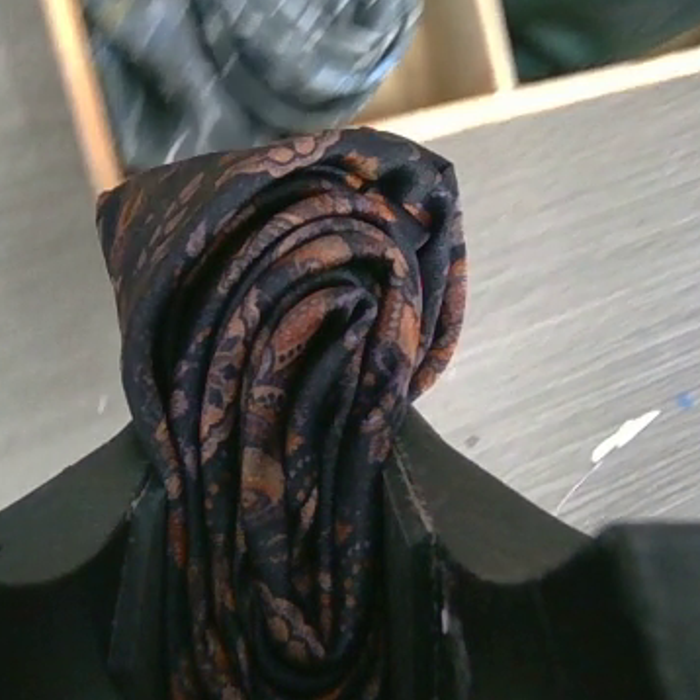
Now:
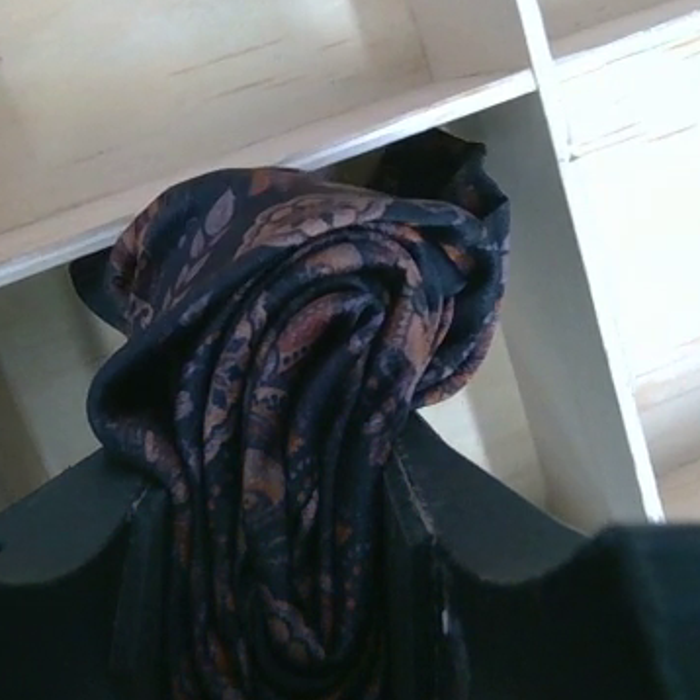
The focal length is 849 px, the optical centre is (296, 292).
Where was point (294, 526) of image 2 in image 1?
moved
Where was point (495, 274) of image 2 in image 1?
moved
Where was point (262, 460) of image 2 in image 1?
moved
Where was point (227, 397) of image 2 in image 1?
moved
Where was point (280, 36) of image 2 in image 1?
out of view
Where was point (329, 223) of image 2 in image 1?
moved
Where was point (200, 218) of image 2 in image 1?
moved
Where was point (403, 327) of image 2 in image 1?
moved
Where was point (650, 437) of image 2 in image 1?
out of view
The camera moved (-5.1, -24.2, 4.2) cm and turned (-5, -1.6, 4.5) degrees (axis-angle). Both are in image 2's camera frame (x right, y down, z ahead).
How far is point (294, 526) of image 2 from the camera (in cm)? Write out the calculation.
Match in image 1: it moved, so can't triangulate
Depth by eye: about 9.6 cm
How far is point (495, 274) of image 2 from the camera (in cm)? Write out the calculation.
Match in image 1: it moved, so can't triangulate
Depth by eye: about 11.5 cm
